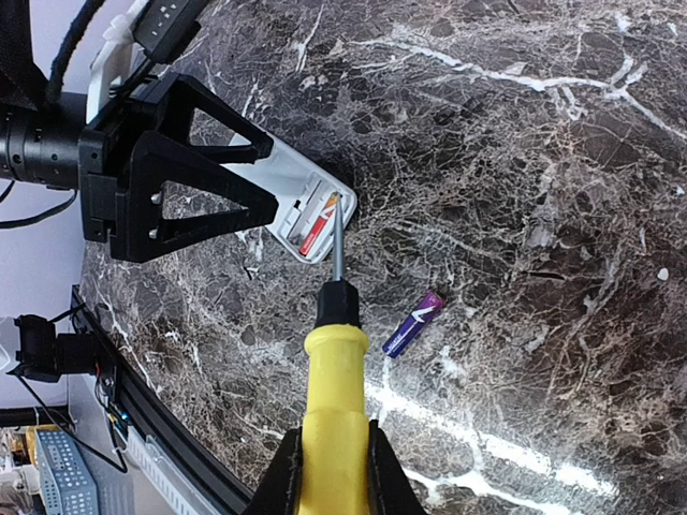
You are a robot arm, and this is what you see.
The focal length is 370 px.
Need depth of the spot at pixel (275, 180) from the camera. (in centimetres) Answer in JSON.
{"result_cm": 24.6}
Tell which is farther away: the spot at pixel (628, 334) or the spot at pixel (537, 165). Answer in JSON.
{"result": "spot at pixel (537, 165)"}
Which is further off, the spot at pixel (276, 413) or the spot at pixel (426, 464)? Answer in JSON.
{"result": "spot at pixel (276, 413)"}
